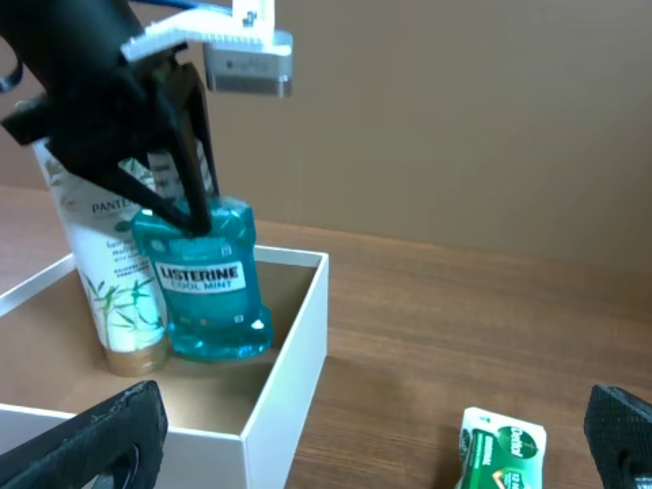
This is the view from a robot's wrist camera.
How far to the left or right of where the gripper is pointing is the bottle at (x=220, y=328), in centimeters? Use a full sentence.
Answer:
The horizontal offset in the image from the tool tip to the bottle at (x=220, y=328) is 12.3 cm to the left.
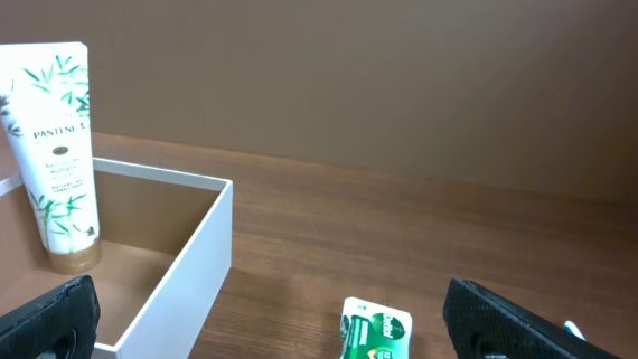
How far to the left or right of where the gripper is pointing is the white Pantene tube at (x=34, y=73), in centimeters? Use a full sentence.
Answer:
The horizontal offset in the image from the tool tip to the white Pantene tube at (x=34, y=73) is 19.3 cm to the left.
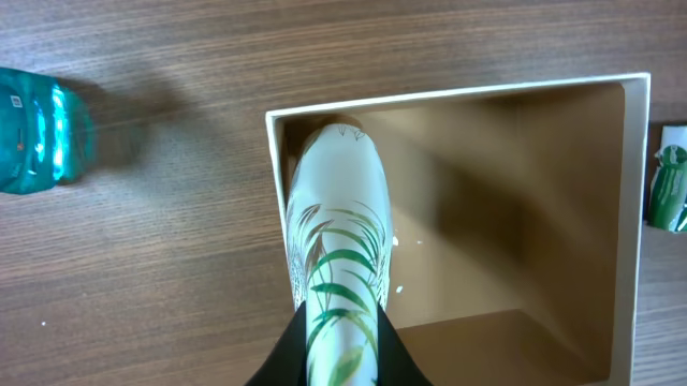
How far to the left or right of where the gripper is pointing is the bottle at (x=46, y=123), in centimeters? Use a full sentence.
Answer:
The horizontal offset in the image from the tool tip to the bottle at (x=46, y=123) is 18.3 cm to the left.
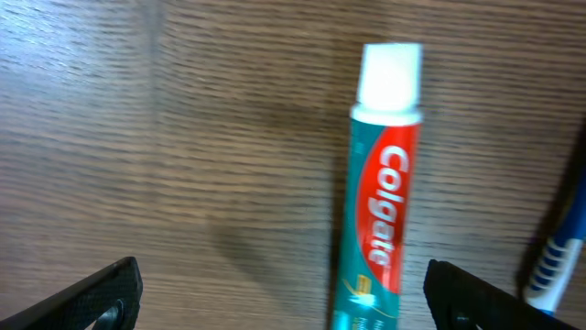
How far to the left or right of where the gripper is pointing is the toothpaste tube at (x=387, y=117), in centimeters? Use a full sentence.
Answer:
The horizontal offset in the image from the tool tip to the toothpaste tube at (x=387, y=117) is 2.9 cm to the right.
